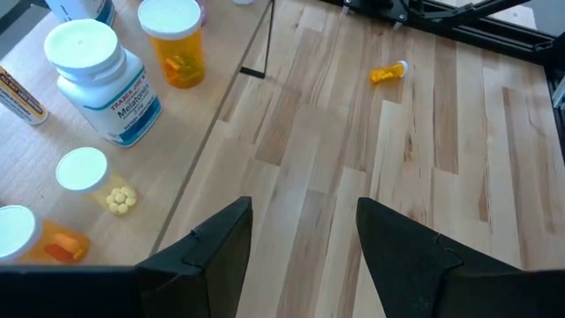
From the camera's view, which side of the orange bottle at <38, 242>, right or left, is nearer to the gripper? right
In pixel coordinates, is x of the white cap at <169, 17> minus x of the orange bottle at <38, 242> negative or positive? positive
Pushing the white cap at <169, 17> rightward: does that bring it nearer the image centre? yes
